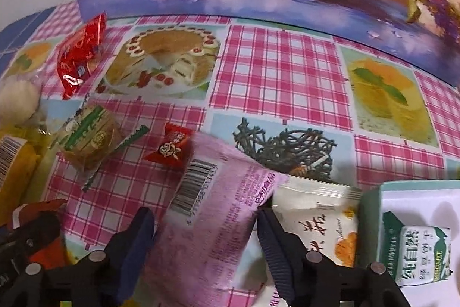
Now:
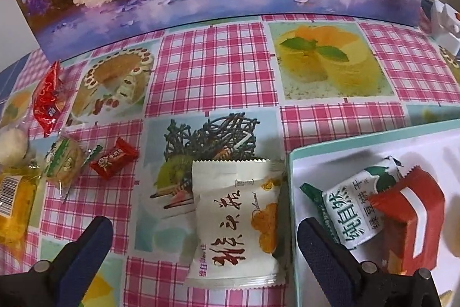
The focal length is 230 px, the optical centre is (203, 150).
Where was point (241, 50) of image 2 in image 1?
[317, 65]
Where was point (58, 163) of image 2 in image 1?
[84, 136]
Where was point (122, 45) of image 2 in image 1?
[178, 20]
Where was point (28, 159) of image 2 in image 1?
[36, 121]
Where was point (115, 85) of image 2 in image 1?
[168, 60]
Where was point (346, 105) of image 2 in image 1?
[405, 147]
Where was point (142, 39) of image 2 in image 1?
[203, 20]
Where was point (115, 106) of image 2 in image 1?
[168, 84]
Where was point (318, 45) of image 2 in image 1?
[383, 82]
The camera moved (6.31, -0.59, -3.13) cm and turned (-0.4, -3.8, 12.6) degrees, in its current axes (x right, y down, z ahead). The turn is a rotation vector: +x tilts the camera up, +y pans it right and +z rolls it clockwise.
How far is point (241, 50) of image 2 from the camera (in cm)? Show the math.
In image 1: (317, 65)
Lens distortion: too large to triangulate
Depth by eye ≈ 21.6 cm
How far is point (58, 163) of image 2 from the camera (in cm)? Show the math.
In image 1: (84, 136)
Lens distortion: too large to triangulate
Depth by eye ≈ 19.3 cm
